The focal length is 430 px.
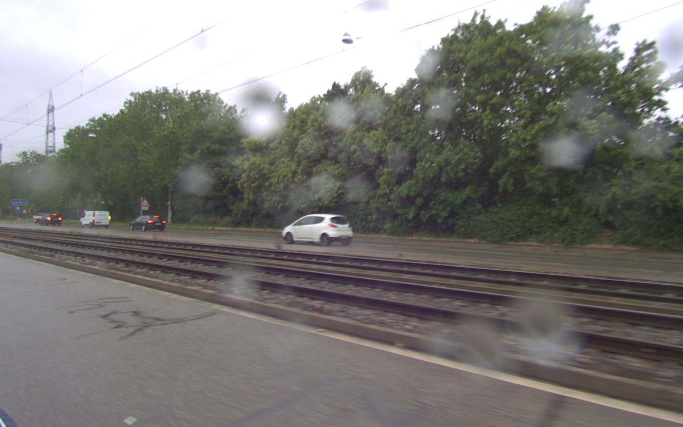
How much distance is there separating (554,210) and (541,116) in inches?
189

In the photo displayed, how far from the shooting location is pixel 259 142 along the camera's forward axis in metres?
43.3

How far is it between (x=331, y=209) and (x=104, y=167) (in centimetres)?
4138

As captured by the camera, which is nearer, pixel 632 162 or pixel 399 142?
pixel 632 162

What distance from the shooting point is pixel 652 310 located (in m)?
6.51

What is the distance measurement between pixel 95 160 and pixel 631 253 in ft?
215

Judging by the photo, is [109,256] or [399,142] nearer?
[109,256]

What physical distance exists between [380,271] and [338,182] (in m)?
20.0

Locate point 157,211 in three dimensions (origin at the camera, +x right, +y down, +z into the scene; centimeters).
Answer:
(-2532, -21, 5874)

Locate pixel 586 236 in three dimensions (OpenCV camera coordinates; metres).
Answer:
(11.22, 1.00, 19.66)

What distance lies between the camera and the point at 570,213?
66.1ft

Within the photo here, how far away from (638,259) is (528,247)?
15.0 feet

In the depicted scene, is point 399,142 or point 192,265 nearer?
point 192,265

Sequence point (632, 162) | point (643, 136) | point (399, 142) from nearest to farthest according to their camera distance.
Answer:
1. point (632, 162)
2. point (643, 136)
3. point (399, 142)

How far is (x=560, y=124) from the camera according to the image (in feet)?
66.9

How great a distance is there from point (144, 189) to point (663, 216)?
53693 mm

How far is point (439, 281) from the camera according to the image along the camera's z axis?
10093mm

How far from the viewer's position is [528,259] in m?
17.6

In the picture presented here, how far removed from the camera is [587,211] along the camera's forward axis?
19.9 meters

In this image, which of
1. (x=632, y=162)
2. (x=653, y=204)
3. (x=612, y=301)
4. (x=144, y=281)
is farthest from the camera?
(x=632, y=162)

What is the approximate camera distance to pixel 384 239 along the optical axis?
93.5 ft

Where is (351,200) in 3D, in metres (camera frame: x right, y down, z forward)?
(0.73, -0.91, 30.23)

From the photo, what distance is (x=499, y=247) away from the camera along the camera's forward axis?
2235 cm
